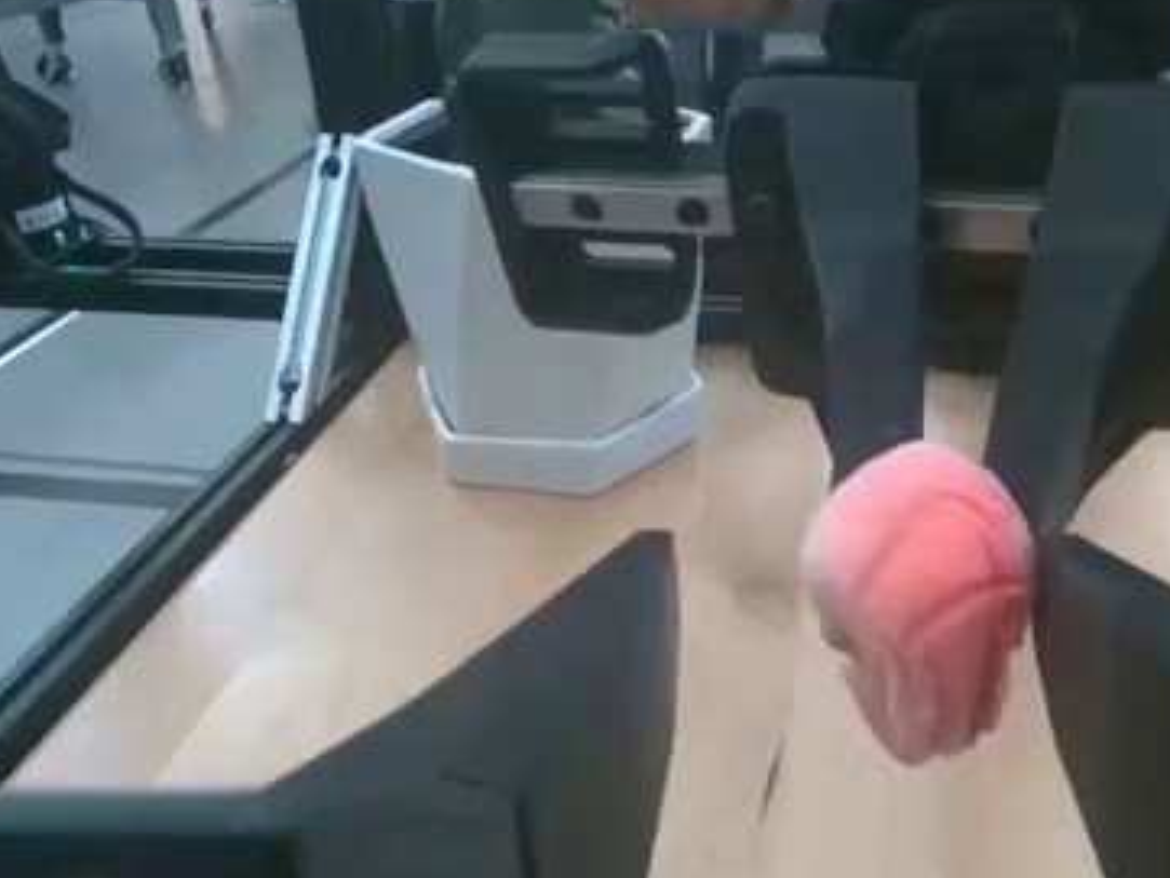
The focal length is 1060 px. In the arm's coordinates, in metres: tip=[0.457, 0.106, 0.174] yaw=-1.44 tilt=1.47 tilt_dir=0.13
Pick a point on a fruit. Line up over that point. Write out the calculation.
Fruit: at (922, 594)
Going straight down, the gripper lands at: (844, 606)
Offset right in the picture ≈ 0.008 m
Offset up in the picture ≈ -0.003 m
Picture right, in the arm's axes = (cos(yaw), sin(yaw)) = (cos(-1.44), sin(-1.44)) = (0.130, -0.991)
Picture up, in the arm's axes = (-sin(yaw), cos(yaw)) = (0.991, 0.130)
Move = offset right * picture right + offset up * picture up = 0.008 * (0.130, -0.991) + (-0.003) * (0.991, 0.130) = (-0.002, -0.008) m
New position = tip + move = (0.457, 0.106) + (-0.002, -0.008) = (0.455, 0.098) m
Distance to move = sqrt((-0.002)^2 + (-0.008)^2) = 0.008 m
Lined up before the move (within 0.02 m)? 0.008 < 0.02, so yes
